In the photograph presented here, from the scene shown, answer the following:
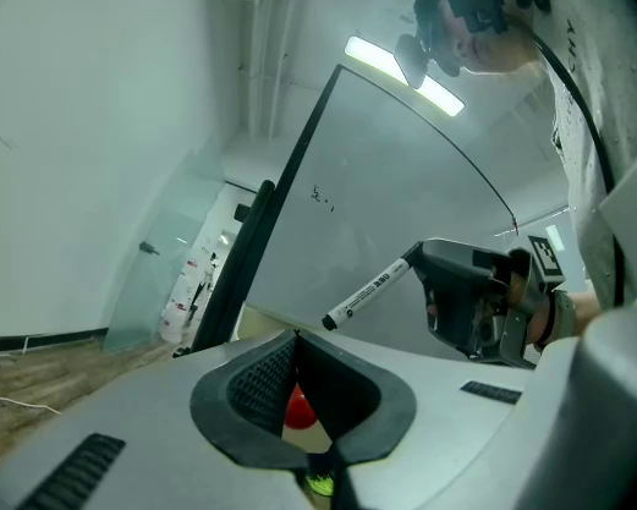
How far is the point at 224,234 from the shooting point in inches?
98.22

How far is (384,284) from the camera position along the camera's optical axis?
0.584ft

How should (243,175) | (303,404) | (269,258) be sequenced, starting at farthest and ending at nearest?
(243,175) → (269,258) → (303,404)

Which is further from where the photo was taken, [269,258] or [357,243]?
[357,243]

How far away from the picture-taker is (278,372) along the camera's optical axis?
0.274 ft

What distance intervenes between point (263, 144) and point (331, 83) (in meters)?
2.795

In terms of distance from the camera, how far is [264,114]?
2.269 m

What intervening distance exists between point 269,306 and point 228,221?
106.98 inches

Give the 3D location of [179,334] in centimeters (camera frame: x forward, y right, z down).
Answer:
(193.1, -178.4, 108.7)

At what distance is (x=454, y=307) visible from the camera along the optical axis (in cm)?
17.6

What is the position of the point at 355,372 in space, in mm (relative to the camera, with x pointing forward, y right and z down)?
(68, 15, 47)

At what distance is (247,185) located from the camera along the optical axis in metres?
2.466

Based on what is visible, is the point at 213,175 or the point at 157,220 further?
the point at 213,175

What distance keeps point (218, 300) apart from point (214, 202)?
2807 mm

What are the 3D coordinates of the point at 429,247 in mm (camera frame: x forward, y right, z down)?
(188, 120, -7)

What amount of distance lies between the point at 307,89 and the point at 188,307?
3.481 meters

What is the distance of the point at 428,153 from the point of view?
51.4cm

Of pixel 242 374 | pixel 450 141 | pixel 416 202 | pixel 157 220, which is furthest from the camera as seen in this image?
pixel 157 220

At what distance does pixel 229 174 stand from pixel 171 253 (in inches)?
55.42

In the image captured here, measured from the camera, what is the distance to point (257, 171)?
255.0 cm

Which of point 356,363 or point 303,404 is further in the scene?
point 303,404

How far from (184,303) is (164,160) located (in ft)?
5.932

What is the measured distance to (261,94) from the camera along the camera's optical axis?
1962 mm
